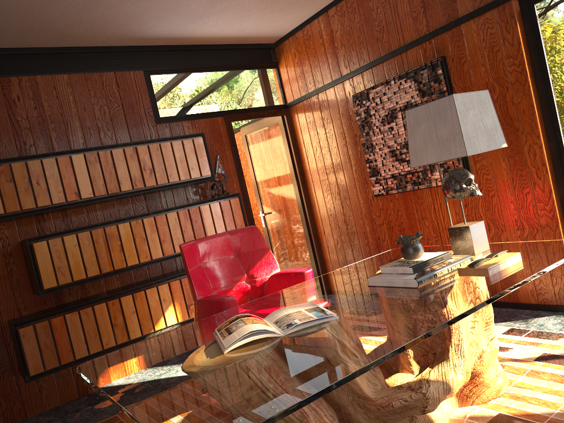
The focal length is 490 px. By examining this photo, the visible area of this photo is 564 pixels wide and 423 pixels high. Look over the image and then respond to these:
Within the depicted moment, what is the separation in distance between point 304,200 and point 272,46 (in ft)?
5.09

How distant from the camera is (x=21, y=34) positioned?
11.0 feet

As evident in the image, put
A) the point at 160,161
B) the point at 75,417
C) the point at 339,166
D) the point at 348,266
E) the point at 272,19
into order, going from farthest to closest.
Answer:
1. the point at 339,166
2. the point at 272,19
3. the point at 160,161
4. the point at 75,417
5. the point at 348,266

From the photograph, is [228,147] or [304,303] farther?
[228,147]

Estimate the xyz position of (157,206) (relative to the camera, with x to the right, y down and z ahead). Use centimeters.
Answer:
(-103, -4, 403)

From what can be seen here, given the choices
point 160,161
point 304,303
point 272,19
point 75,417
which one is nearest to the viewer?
point 304,303

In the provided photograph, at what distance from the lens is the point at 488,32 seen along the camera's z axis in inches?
121

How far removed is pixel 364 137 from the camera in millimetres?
4031

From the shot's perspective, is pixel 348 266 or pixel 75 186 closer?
pixel 348 266

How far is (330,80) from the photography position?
4303 mm

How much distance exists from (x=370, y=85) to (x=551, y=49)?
1.38 metres

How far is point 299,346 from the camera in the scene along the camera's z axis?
154 cm

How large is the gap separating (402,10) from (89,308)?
3.07 m

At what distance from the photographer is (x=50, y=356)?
3206mm

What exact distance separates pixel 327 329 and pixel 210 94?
324 centimetres

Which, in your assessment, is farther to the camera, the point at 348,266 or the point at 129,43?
the point at 129,43

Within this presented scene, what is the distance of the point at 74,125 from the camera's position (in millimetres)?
3730

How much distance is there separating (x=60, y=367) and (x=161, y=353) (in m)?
1.83

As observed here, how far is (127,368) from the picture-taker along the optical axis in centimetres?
174

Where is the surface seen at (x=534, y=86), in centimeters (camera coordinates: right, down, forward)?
(153, -76, 296)

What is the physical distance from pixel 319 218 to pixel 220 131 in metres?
1.29

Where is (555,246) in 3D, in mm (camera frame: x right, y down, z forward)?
(1161, 148, 2074)

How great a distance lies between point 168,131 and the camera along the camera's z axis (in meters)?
4.15
